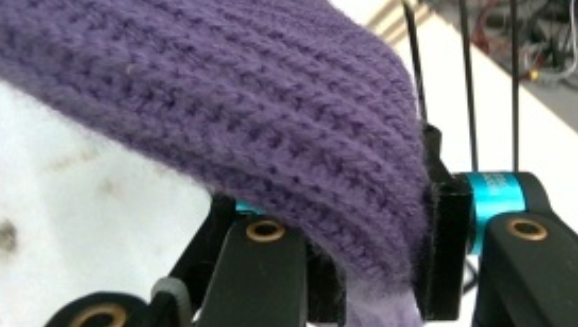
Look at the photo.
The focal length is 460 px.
Input: depth from camera for the fabric at x=379, y=247
Output: 0.082 m.
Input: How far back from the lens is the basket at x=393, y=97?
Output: Not in view.
Input: What depth would a depth sensor at the camera report for point x=313, y=94?
Output: 0.080 m.
